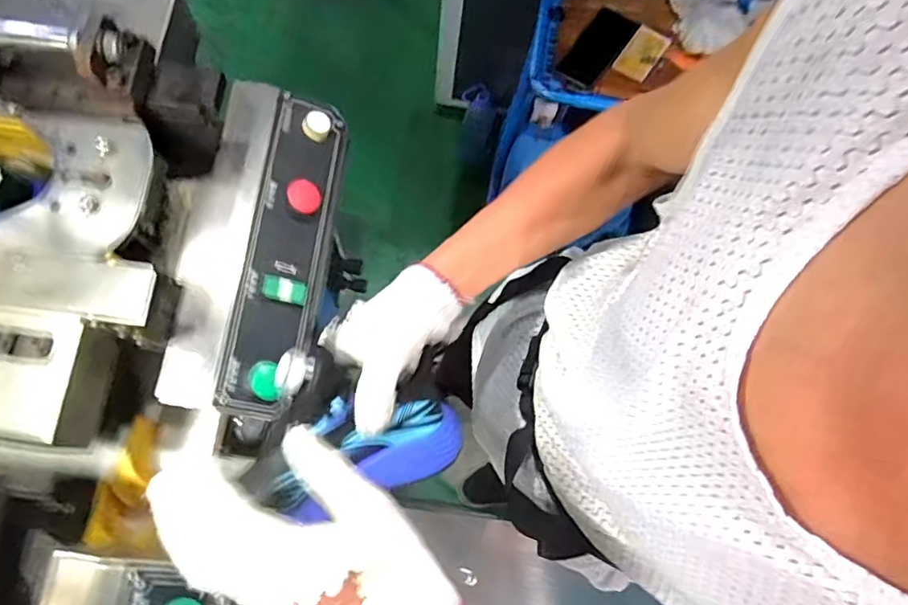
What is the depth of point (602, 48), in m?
1.046
